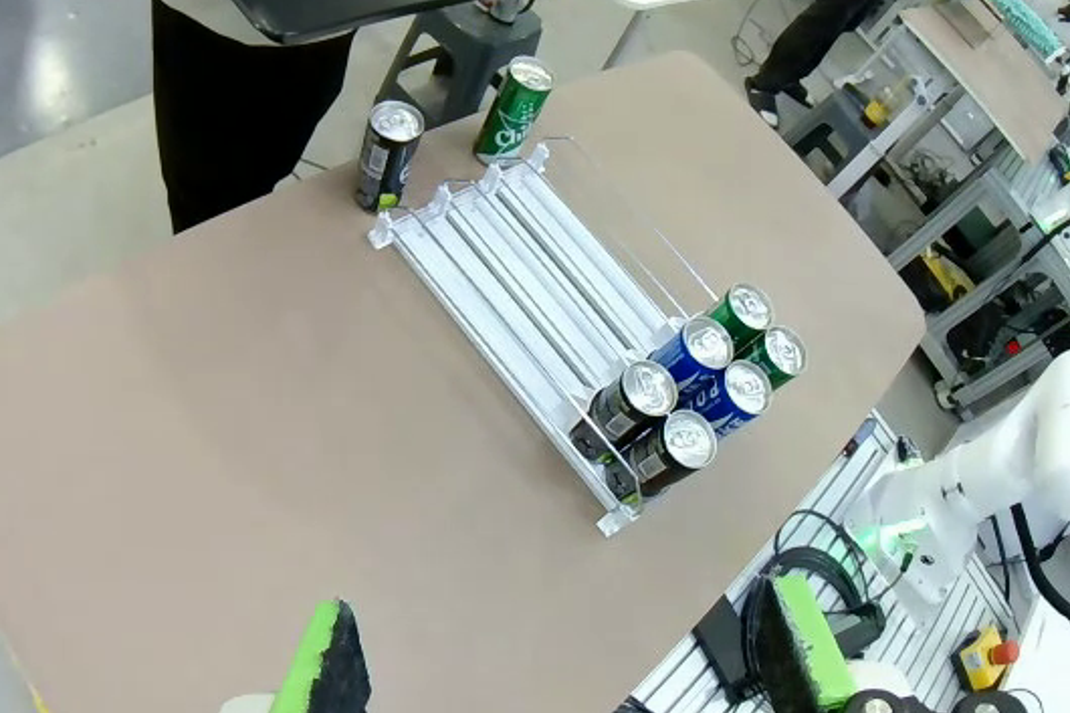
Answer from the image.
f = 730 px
> What gripper opening do I need for the can at 394,130, in centimetres?
4.7 centimetres
> Next, the distance between the can at 394,130 and the rack at 538,283. Use centimetres.
22.2 centimetres
> Is it the rack at 538,283 or the can at 394,130 that's closer to the camera?
the can
